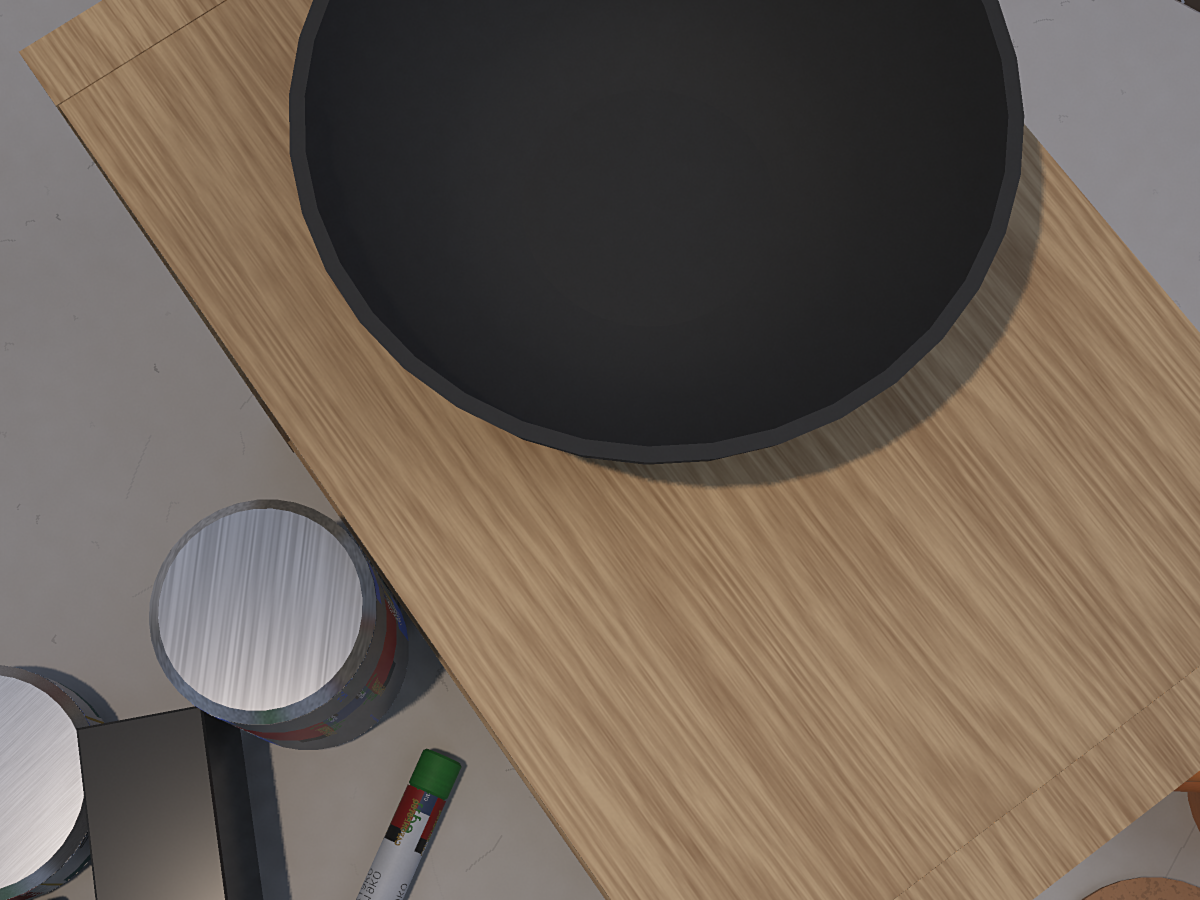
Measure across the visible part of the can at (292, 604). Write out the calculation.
Actual span ≈ 7.2 cm
Edge pixels: (232, 724), (334, 521)
Span in pixels = √((334 - 232)² + (724 - 521)²) = 227 px
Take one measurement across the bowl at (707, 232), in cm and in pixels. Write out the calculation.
Actual span ≈ 12.9 cm
Edge pixels: (310, 232), (1005, 232)
Span in pixels = 1005 - 310 = 695 px
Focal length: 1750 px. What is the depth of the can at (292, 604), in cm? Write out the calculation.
Distance from the camera = focal length × actual span / span in pixels = 1750 × 7.2 / 227 = 55.5 cm
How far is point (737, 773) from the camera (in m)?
0.352
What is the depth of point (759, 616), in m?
0.360
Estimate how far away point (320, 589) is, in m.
0.567
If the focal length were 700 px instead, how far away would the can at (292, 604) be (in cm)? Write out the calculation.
Distance from the camera = focal length × actual span / span in pixels = 700 × 7.2 / 227 = 22.2 cm
